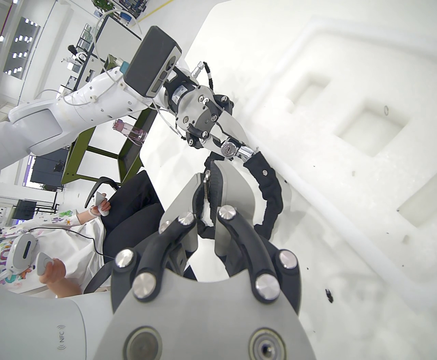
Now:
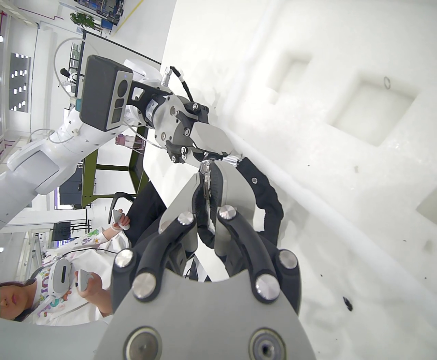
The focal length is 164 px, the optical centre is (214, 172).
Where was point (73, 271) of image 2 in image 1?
[37, 249]
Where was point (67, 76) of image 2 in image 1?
[74, 53]
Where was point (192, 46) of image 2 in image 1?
[218, 52]
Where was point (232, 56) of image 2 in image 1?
[256, 69]
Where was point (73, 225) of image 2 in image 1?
[39, 207]
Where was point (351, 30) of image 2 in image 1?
[364, 67]
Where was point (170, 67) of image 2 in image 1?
[203, 62]
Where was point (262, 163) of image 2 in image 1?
[272, 161]
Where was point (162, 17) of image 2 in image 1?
[183, 23]
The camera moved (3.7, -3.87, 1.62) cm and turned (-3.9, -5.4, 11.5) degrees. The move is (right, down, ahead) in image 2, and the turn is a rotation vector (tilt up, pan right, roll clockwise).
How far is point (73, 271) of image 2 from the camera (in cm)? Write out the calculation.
Same point in image 1: (37, 249)
Lens distortion: too large to triangulate
Depth ≈ 69.4 cm
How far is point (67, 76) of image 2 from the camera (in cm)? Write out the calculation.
Same point in image 1: (74, 53)
Lens distortion: too large to triangulate
Depth ≈ 361.7 cm
